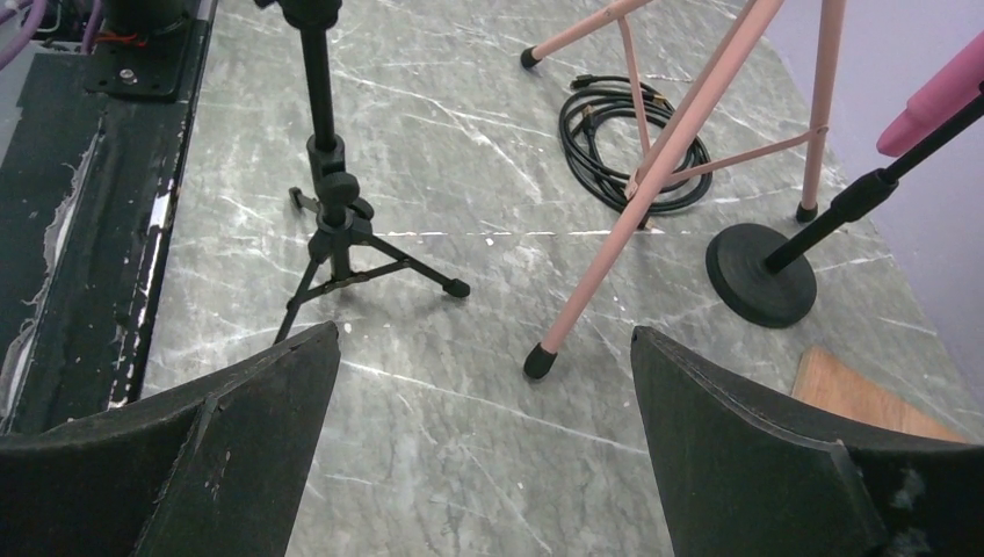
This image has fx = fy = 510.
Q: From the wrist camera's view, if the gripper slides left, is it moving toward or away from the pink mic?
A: Away from
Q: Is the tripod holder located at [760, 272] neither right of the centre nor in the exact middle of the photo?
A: No
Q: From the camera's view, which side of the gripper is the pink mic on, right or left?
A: Right
